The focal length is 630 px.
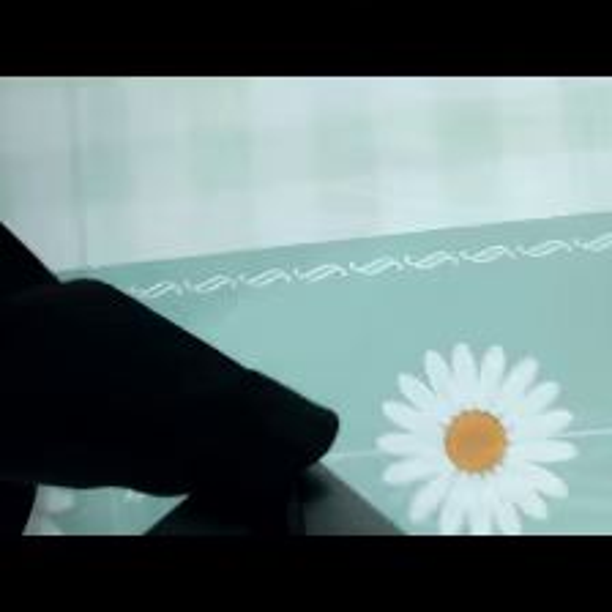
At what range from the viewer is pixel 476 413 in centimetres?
40.7

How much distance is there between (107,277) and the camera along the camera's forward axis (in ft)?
1.41

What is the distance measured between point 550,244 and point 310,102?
7.44 inches

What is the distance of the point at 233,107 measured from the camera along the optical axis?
432mm

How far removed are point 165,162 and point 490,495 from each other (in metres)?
0.31

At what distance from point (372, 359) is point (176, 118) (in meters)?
0.21

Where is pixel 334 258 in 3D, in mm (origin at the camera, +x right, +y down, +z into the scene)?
(46, -55, 421)

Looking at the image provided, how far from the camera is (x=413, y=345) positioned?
41.1 cm

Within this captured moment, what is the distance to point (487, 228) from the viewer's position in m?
0.42

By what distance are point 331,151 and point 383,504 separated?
0.24m

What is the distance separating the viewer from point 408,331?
412mm

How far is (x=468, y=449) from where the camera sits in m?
0.41

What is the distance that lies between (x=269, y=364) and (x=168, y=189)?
0.14m

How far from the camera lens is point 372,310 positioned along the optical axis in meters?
0.41

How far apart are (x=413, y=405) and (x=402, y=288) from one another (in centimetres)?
7.8

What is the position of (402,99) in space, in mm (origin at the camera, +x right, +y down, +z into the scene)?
(93, -163, 425)

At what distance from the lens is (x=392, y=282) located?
1.368 ft

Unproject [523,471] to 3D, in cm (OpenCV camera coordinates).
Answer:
(16.5, 8.4, 40.2)
